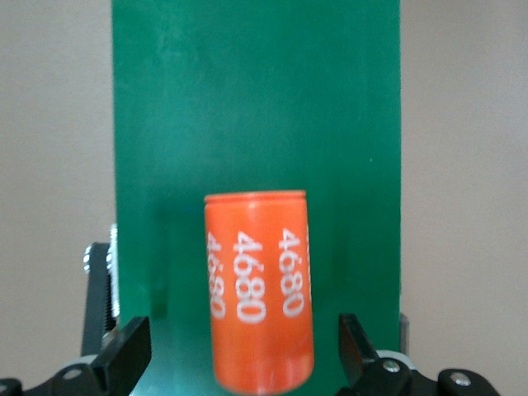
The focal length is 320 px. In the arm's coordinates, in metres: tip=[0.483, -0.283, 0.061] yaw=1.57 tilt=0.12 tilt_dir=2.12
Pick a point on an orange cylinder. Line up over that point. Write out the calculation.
Orange cylinder: at (260, 289)
Going straight down, the gripper lands at: (246, 322)
Offset right in the image ≈ 0.004 m
Offset up in the image ≈ 0.029 m
Image right, in the arm's axes = (cos(yaw), sin(yaw)) = (cos(1.57), sin(1.57)) = (0.001, 1.000)
Image up, in the arm's axes = (-sin(yaw), cos(yaw)) = (-1.000, 0.001)
Move = offset right * image right + offset up * image up = 0.004 * (0.001, 1.000) + 0.029 * (-1.000, 0.001) = (-0.029, 0.004) m
Target = tip + move = (0.483, -0.283) + (-0.029, 0.004) = (0.454, -0.279) m
Distance to move = sqrt((-0.029)^2 + 0.004^2) = 0.029 m
Already lined up (within 0.02 m)? 0.029 >= 0.02, so no
